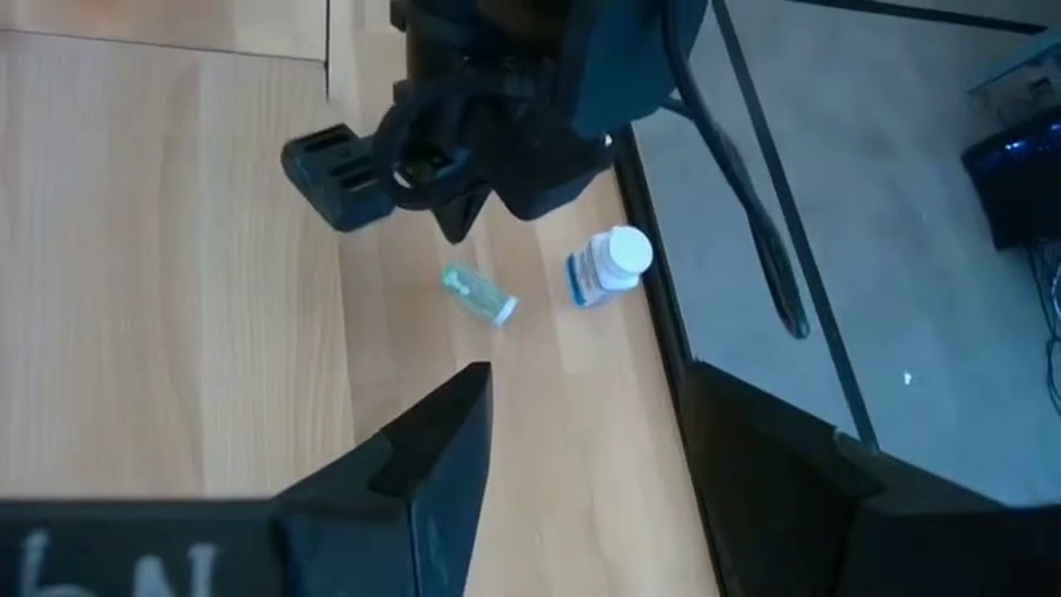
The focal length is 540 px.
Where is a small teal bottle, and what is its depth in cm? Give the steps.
Position in the image: (484, 299)
Edges: (443, 271), (509, 315)
Size in pixels = √((509 − 443)² + (315 − 271)²) = 79 px
Actual size ≈ 6.6 cm
Distance = focal length × actual size / size in pixels = 540 × 6.6 / 79 = 45.1 cm
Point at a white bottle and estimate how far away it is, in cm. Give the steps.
Position in the image: (609, 264)
Edges: (595, 236), (621, 292)
Size in pixels = √((621 − 595)² + (292 − 236)²) = 62 px
Actual size ≈ 5.0 cm
Distance = focal length × actual size / size in pixels = 540 × 5.0 / 62 = 43.5 cm
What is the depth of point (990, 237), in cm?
222.4
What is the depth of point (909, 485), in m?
0.061
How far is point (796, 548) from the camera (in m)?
0.065
